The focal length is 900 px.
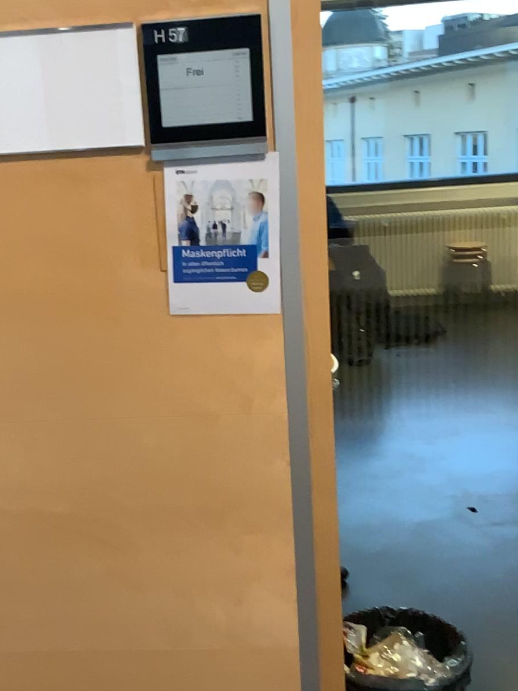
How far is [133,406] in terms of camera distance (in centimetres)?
175

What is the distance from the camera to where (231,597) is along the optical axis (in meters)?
1.84

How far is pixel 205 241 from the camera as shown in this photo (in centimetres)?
166

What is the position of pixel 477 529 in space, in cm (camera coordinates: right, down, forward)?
(86, 72, 361)

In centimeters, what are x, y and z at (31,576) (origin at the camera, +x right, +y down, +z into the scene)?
(-47, 47, 184)

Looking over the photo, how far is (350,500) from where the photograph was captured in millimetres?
3963

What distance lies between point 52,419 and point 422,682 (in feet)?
3.51

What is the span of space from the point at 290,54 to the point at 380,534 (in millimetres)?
2425

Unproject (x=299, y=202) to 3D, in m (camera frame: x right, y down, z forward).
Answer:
(0.07, -0.26, 1.64)

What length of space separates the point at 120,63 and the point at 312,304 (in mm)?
559

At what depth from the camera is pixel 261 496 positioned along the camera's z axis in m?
1.78

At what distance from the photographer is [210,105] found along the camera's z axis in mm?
1595

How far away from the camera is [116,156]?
163 centimetres

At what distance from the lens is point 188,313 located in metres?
1.70

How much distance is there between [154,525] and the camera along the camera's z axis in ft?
5.93

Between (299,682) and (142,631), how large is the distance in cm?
34
